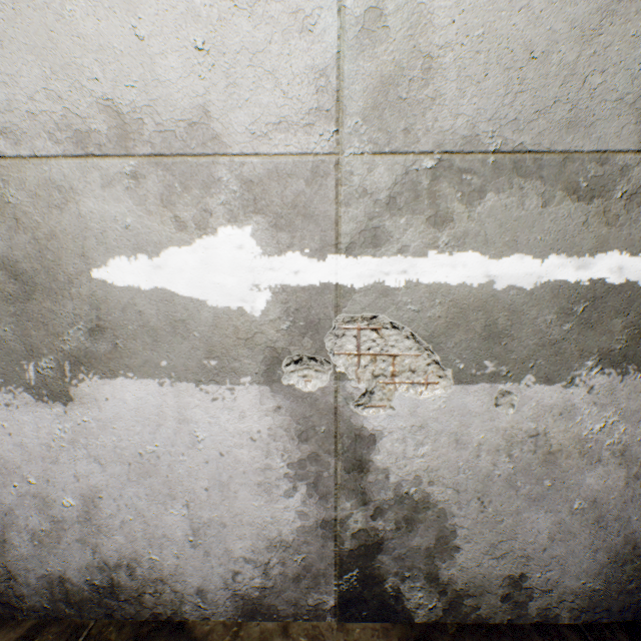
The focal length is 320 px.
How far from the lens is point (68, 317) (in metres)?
1.45

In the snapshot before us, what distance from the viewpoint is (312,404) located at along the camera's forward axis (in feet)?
4.93

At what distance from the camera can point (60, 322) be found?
145 cm

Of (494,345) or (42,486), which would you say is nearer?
(494,345)

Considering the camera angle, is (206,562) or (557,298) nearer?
(557,298)

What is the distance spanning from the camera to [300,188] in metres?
1.31

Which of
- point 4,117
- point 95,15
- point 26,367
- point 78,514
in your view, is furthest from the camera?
point 78,514

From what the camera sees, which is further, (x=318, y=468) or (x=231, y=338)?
(x=318, y=468)

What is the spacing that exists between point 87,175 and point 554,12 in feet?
5.89

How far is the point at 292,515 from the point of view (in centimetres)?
158

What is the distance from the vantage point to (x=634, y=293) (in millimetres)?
1401

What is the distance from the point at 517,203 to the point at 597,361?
0.81 metres

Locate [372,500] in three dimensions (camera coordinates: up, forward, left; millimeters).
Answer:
(-880, 1568, -252)

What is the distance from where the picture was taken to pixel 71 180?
131 centimetres

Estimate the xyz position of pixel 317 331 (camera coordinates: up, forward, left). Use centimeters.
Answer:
(-5, 144, 1)

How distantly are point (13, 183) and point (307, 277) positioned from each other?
4.14 ft

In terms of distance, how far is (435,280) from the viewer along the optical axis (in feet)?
4.58

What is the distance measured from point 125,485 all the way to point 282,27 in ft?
6.72

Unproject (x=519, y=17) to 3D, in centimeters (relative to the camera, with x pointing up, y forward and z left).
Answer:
(102, 108, -67)

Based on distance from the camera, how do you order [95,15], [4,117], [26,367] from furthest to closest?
[26,367] → [4,117] → [95,15]

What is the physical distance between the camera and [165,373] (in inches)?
58.6

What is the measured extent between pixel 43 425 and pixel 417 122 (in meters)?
2.13

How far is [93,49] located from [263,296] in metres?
1.05
